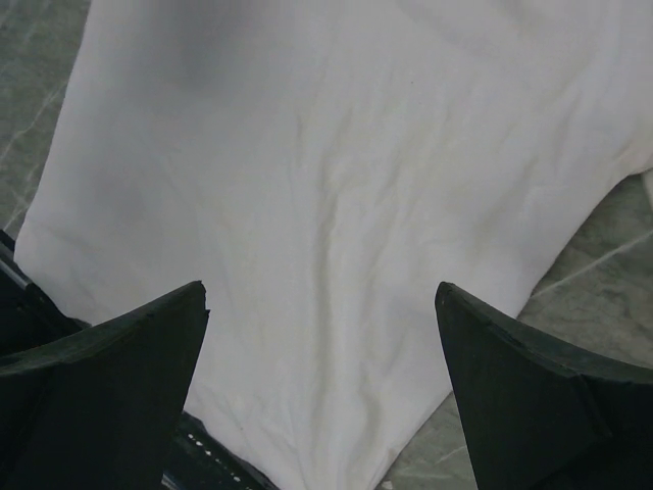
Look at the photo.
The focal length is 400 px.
Point column 35, row 163 appears at a camera distance of seventeen inches.
Point column 349, row 287 appears at a camera distance of thirteen inches.
Point column 386, row 319 appears at a camera distance of twelve inches.
Point column 377, row 372 appears at a camera distance of thirteen inches.
Point column 442, row 314 appears at a camera distance of six inches.
Point column 601, row 309 appears at a camera distance of ten inches.
The photo places point column 425, row 290 at a depth of twelve inches.
